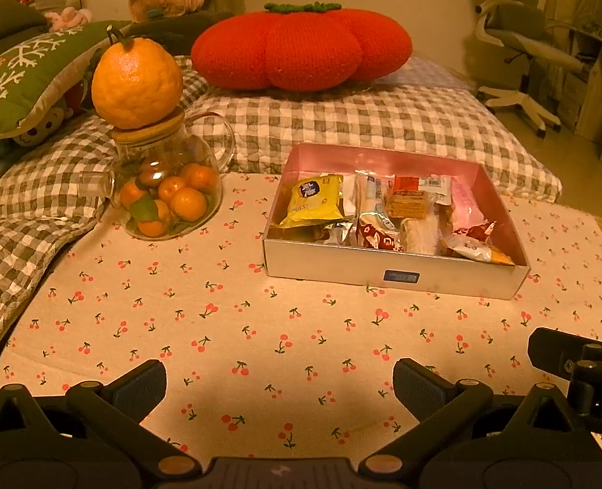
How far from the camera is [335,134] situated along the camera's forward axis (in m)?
0.46

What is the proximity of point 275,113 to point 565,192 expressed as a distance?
1.33 m

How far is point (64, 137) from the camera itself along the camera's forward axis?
1.475 feet

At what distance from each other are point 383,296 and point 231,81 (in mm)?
367

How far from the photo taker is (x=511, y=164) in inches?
17.59

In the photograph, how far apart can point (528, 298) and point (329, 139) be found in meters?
0.31

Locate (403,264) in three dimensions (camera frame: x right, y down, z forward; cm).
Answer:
(8.9, 1.6, 29.6)

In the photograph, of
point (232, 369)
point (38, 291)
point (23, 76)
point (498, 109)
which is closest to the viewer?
point (232, 369)

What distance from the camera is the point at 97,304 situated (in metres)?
0.31

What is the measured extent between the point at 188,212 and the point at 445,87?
54.1cm

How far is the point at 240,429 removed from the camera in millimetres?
224

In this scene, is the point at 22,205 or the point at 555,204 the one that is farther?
the point at 555,204

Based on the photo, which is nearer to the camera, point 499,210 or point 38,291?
point 38,291

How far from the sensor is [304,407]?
238 mm

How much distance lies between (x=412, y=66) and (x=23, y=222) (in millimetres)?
801

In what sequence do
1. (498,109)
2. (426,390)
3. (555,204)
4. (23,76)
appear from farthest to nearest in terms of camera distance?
(498,109), (555,204), (23,76), (426,390)

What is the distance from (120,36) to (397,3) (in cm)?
210.1

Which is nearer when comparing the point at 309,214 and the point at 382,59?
the point at 309,214

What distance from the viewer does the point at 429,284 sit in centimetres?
30.7

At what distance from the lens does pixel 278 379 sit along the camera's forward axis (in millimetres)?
255

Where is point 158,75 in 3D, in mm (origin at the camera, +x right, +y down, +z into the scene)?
(-131, -165, 288)

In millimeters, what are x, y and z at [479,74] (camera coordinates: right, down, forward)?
(1180, -1144, 1911)

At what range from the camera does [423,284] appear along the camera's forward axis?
0.31 m
